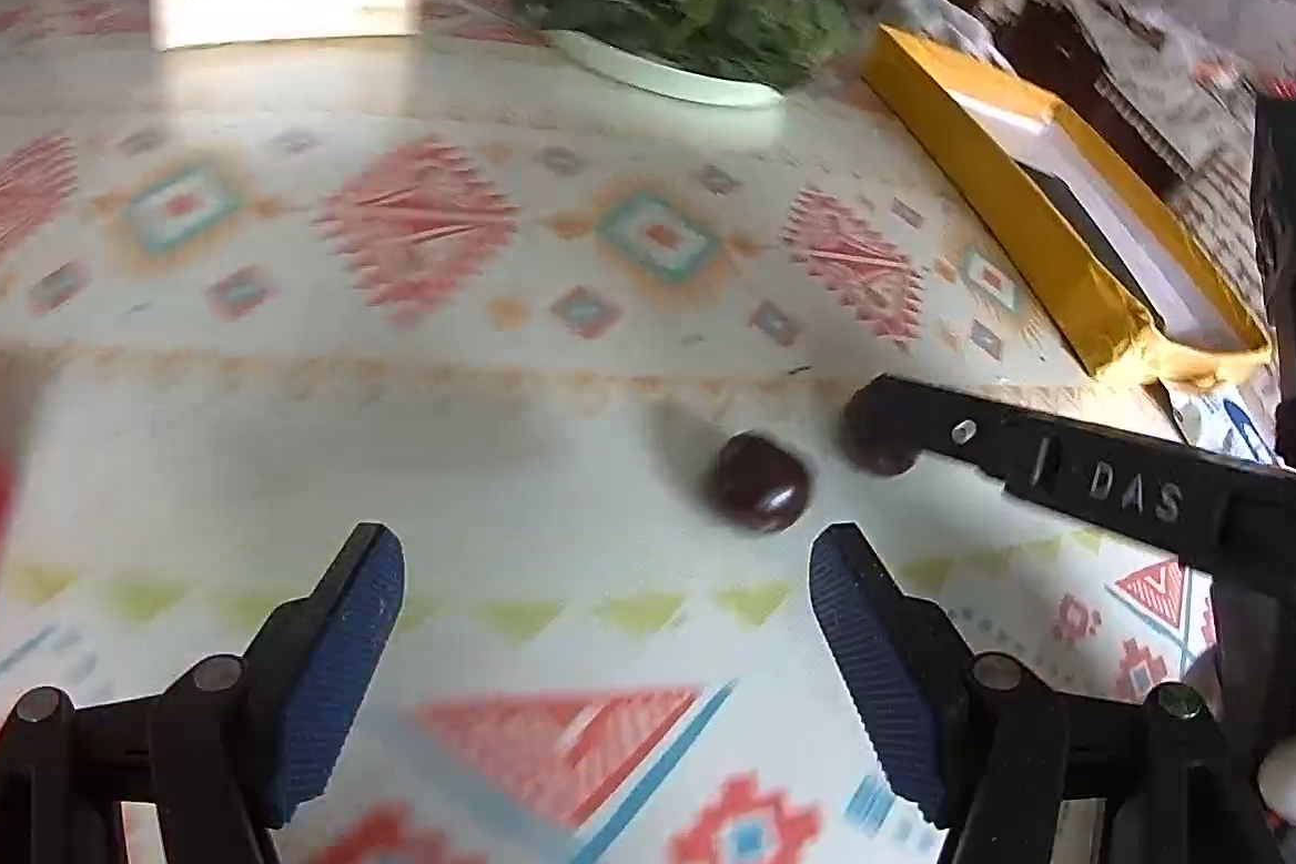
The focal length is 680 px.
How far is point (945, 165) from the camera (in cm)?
38.5
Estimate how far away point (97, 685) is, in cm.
10.9
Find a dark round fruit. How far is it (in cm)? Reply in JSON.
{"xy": [761, 487], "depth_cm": 16.9}
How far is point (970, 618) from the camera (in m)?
0.178
